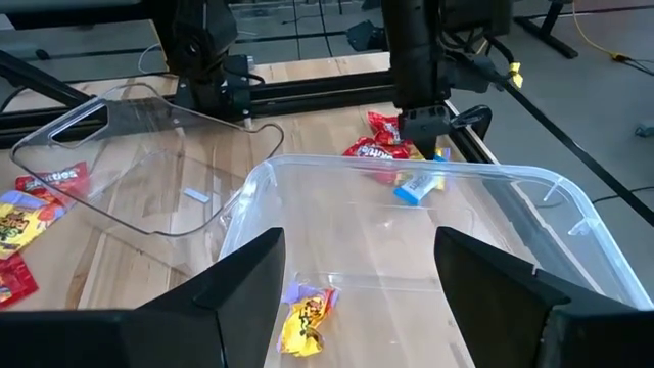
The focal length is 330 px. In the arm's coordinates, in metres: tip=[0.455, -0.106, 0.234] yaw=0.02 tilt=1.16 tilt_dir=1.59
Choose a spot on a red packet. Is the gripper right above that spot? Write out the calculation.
Red packet: at (18, 286)
Where the gripper would land: below the picture
Offset right in the picture ~ -0.342 m
Offset up in the picture ~ 0.108 m
Picture right, in the arm's axes = (cos(yaw), sin(yaw)) = (cos(0.02), sin(0.02)) = (1.000, 0.020)
Picture up, in the arm's axes = (-sin(yaw), cos(yaw)) = (-0.020, 1.000)
Move = offset right * picture right + offset up * picture up = -0.342 * (1.000, 0.020) + 0.108 * (-0.020, 1.000) = (-0.344, 0.101) m
Goal = tip + move = (0.455, -0.106) + (-0.344, 0.101) = (0.111, -0.005) m
Distance to move = sqrt((-0.344)**2 + 0.101**2) = 0.359 m
Lined up (within 0.02 m)? 0.359 >= 0.02, so no
